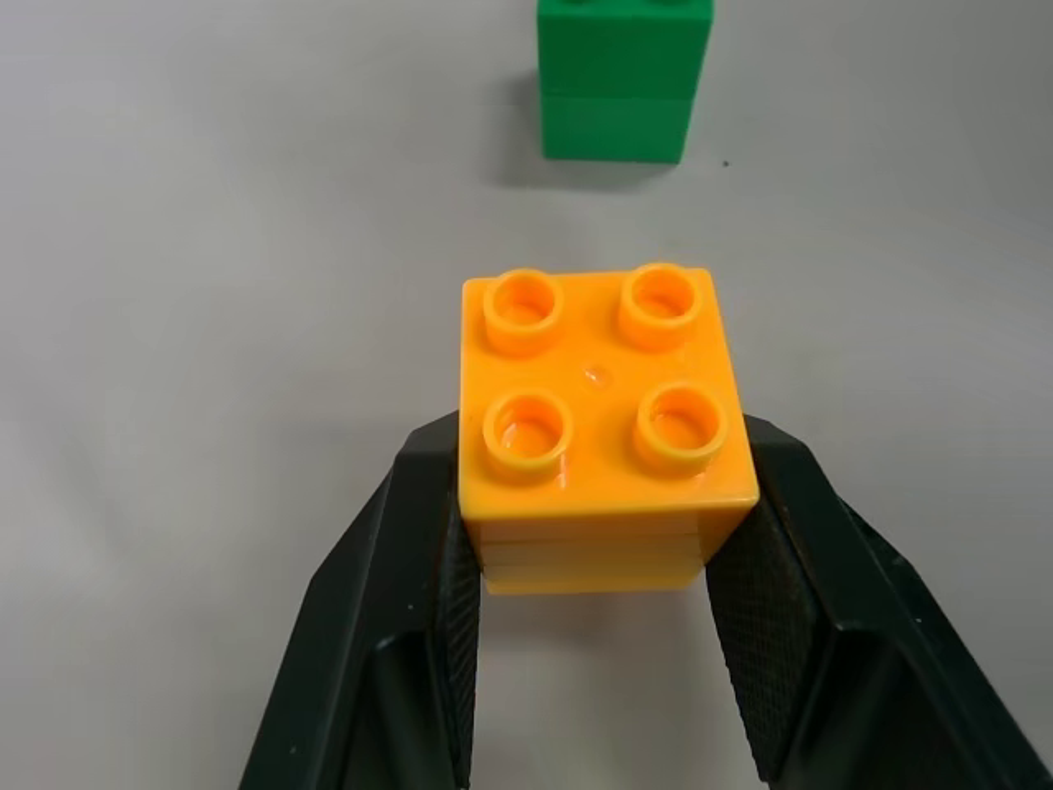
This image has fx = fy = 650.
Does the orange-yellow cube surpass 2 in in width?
nope
